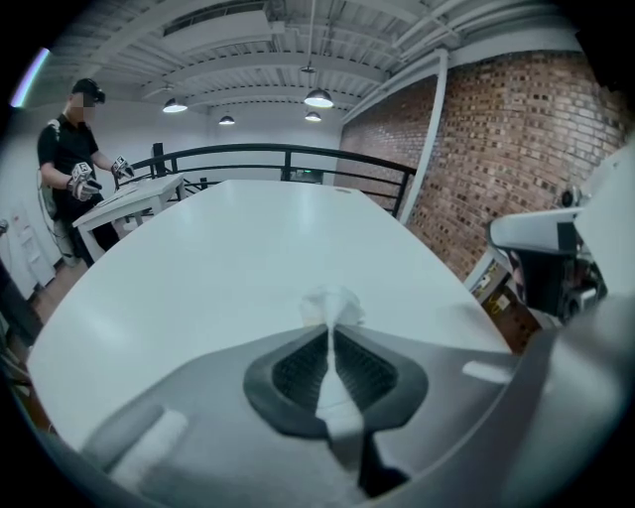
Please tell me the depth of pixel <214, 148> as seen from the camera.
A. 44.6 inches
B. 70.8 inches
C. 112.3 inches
A.
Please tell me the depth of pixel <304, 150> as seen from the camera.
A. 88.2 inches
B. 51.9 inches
B.
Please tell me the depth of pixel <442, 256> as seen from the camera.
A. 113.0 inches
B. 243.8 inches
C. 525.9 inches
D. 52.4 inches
D.
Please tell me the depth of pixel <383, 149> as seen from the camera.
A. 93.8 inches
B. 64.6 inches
A.
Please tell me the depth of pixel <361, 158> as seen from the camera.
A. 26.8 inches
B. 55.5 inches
B.
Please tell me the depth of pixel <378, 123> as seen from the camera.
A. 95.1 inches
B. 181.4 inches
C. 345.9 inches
A.
